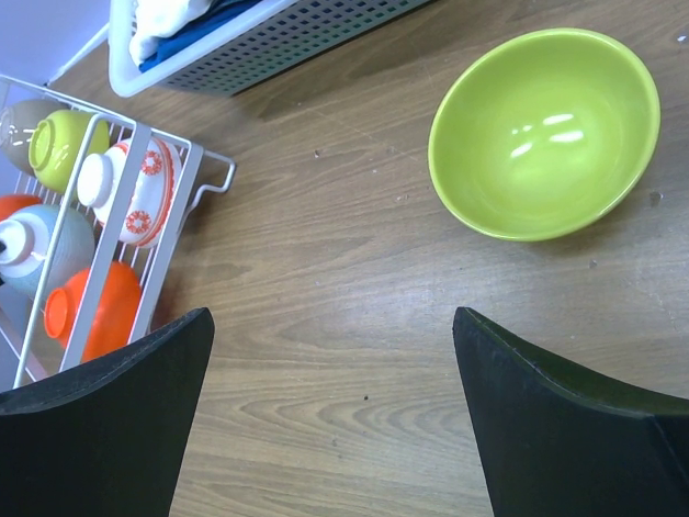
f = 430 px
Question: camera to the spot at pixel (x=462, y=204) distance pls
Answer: about 0.245 m

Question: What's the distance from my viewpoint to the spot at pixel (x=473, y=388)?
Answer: about 0.125 m

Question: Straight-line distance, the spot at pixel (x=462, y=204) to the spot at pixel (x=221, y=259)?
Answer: about 0.274 m

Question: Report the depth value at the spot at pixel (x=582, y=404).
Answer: about 0.067 m

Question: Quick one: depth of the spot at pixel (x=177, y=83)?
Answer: about 0.392 m

